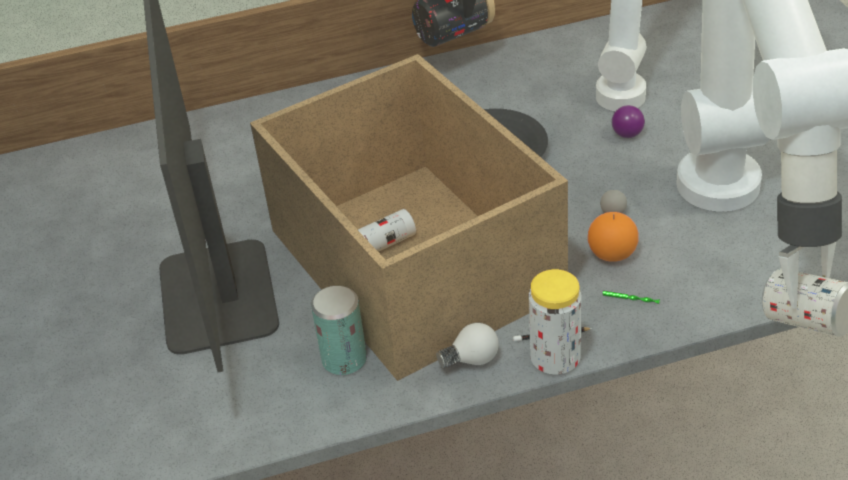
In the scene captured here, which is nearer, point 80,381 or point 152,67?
point 152,67

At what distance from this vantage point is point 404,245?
6.437 feet

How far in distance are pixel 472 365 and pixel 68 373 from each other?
59.4 centimetres

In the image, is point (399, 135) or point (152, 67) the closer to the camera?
point (152, 67)

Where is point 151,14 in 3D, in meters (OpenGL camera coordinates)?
(-0.364, 0.301, -1.646)

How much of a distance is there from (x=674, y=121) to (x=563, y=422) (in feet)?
3.032

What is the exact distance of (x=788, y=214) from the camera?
5.310ft

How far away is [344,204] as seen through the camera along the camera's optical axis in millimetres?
2049

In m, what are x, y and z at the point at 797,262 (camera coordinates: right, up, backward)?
(0.494, -0.030, -1.631)

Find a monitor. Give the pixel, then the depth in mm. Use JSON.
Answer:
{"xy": [199, 225], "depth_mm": 1743}

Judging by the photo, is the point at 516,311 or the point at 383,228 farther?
the point at 383,228

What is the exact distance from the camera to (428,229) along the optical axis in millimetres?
1986

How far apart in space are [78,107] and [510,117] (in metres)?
0.775

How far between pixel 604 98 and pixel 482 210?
1.197ft

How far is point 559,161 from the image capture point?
2096 mm

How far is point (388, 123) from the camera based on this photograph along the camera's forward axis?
2007 millimetres

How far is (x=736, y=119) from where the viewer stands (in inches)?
73.78

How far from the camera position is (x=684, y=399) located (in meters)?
2.848
